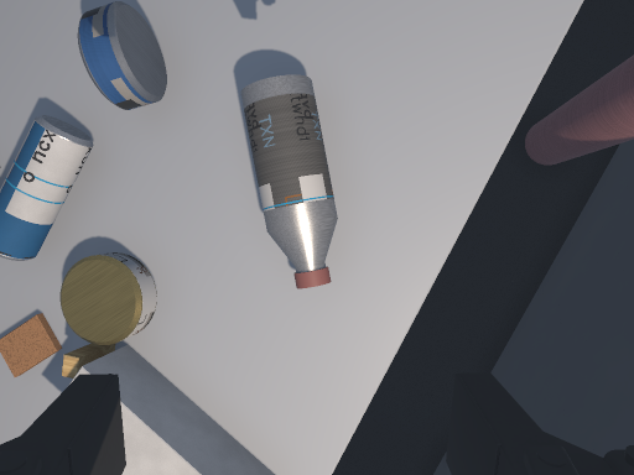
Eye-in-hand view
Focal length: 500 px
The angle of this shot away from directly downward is 12 deg.
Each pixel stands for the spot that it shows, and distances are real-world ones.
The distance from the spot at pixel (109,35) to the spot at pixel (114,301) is 23 cm.
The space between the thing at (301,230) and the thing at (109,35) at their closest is 8 cm.
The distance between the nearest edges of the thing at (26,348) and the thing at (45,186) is 6 cm.
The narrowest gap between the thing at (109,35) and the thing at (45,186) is 5 cm.
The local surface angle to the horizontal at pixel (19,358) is 0 deg.
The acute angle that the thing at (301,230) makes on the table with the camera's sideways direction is 79 deg.
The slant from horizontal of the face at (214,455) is 90 deg.
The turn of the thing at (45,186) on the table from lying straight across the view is 58 deg.
